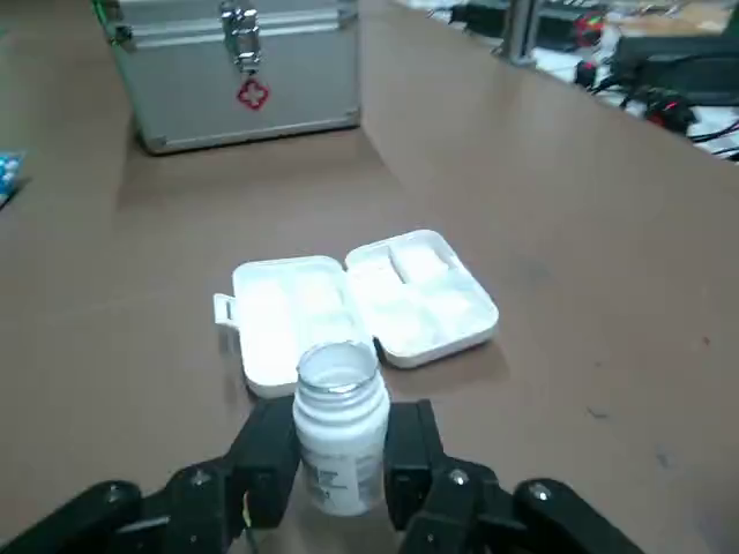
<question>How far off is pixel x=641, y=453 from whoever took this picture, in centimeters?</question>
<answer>The depth is 22.8 centimeters.</answer>
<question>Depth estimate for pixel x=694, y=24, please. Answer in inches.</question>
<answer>Depth: 36.0 inches.</answer>
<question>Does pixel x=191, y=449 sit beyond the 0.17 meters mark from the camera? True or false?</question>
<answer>True.</answer>
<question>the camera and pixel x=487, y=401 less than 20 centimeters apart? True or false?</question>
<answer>False.</answer>
